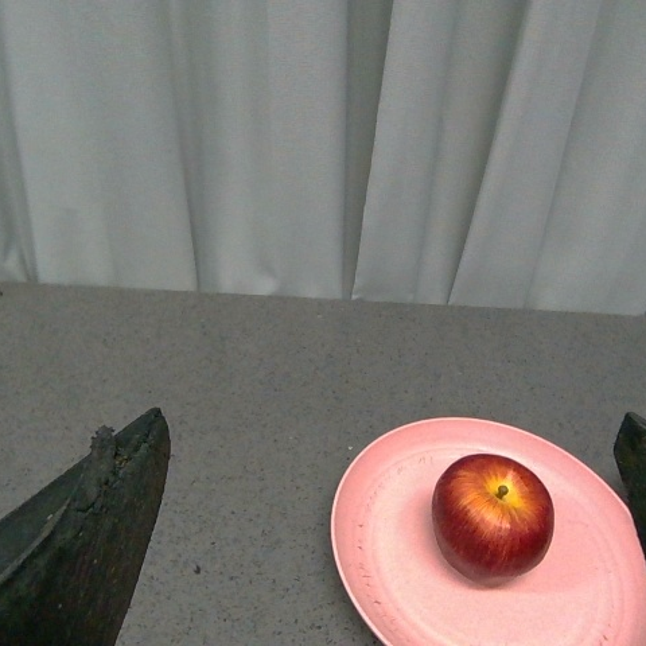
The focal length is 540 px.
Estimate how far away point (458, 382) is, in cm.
56.7
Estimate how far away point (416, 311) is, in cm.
68.0
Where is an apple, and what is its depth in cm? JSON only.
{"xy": [493, 510], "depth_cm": 33.8}
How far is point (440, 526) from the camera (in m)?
0.36
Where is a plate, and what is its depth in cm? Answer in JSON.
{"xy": [588, 595], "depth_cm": 36.8}
